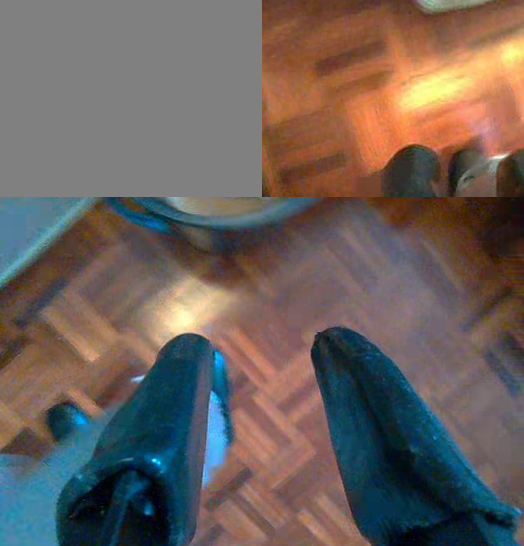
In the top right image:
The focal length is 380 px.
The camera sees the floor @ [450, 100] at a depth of 63 centimeters.
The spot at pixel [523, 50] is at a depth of 62 centimeters.
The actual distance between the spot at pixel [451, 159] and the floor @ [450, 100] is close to 10 centimeters.
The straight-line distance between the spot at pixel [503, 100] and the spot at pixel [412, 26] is 19 centimeters.
